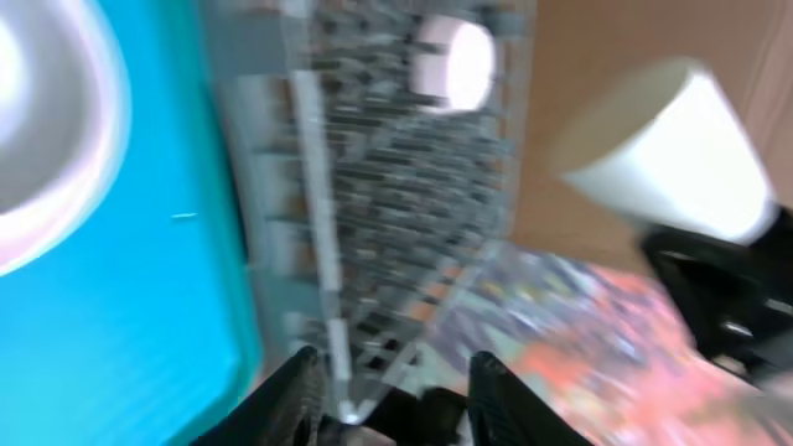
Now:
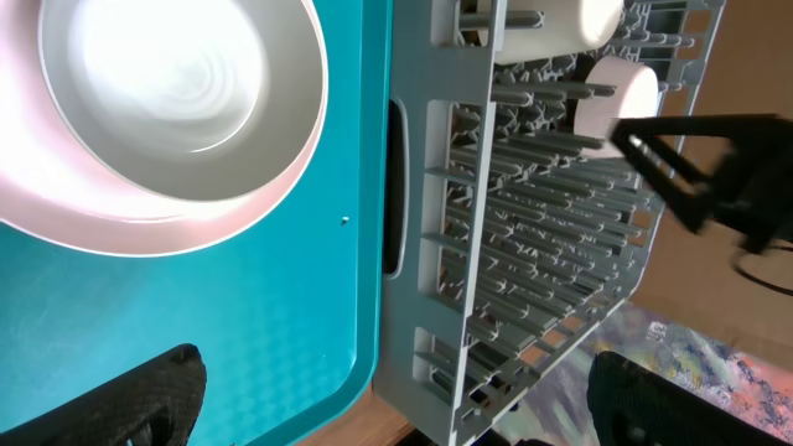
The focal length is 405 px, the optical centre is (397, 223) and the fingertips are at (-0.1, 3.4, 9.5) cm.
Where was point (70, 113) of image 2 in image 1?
out of view
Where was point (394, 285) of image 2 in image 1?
[258, 275]
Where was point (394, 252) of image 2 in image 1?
[250, 242]
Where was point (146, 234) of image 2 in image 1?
out of view
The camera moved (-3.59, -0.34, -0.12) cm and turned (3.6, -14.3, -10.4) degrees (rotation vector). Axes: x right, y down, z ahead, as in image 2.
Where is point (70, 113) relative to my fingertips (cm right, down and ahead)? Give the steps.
In image 1: out of view, so can't triangulate
Depth ~ 16.9 cm
Right of the camera ~ -13.9 cm
Down from the camera ~ -4.7 cm
Offset = (right, down, depth) - fingertips = (-13.9, -4.7, 16.9) - (-0.1, 3.4, 9.5) = (-13.8, -8.1, 7.4) cm
Between the fingers? no
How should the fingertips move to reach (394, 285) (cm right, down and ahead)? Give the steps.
In image 1: (258, 275)
Lens distortion: small
Without the rotation = (258, 275) rotated by (-3.6, 14.3, 10.4) degrees = (354, 282)
Shift in x = 354 - 394 = -40 px
Pixels from centre = 354 - 397 = -43 px
Depth = (focal length * move right - pixels from centre * move ahead) / shift = (405 * (-3.59) - (-43) * (-0.12)) / (-40) = (-1453.95 - 5.16) / (-40) = -1459.11 / (-40) = 36.5 cm
Right of the camera = (x - centre x) * depth / focal length = (394 - 397) * 36.5 / 405 = -0.3 cm
Down from the camera = (y - centre y) * depth / focal length = (285 - 223) * 36.5 / 405 = 5.6 cm
Offset = (right, down, depth) - fingertips = (-0.3, 5.6, 36.5) - (-0.1, 3.4, 9.5) = (-0.2, 2.2, 27.0) cm
Between the fingers? no
